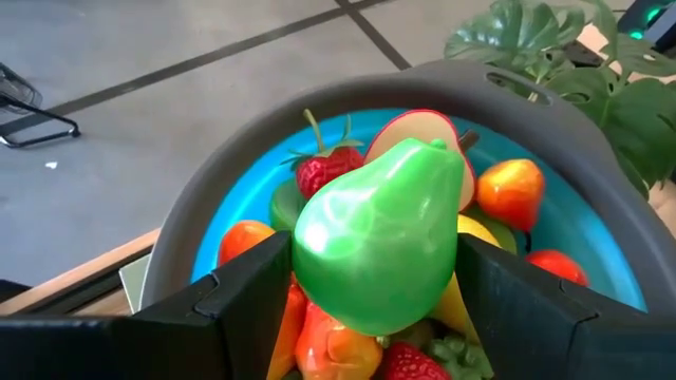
Work out how far the point at (238, 269) is from the camera's viewpoint.
(1) 0.043 metres (2) 0.078 metres
(2)
Estimate how far from the lens the point at (325, 46) is.
(1) 1.793 metres (2) 0.849 metres (3) 3.789 metres
(1)
which one is more distant the point at (447, 292) or the point at (562, 335)
(1) the point at (447, 292) (2) the point at (562, 335)
(1)
Straight-line distance, the point at (562, 335) to the point at (201, 245)?
(1) 0.181 metres (2) 0.119 metres
(2)
Between the point at (325, 46) and the point at (598, 239), how far is it?
(1) 1.830 metres (2) 1.076 metres
(1)
Is the point at (201, 245) or is the point at (638, 20) the farther one from the camera?
(1) the point at (201, 245) (2) the point at (638, 20)
(2)
